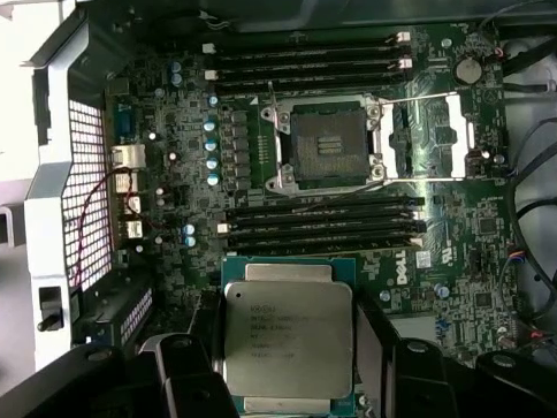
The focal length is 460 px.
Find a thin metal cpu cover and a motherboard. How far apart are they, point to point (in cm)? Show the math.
Thin metal cpu cover: at (290, 321), depth: about 15.2 cm
Motherboard: at (341, 143), depth: about 35.3 cm
Offset in the image plane: about 8.2 cm
Depth offset = 35.3 - 15.2 = 20.1 cm
Total distance = sqrt(offset in the image plane^2 + depth offset^2) = sqrt(8.2^2 + 20.1^2) = 21.7 cm
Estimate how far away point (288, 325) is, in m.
0.151
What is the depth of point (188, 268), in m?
0.353
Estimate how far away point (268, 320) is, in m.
0.152
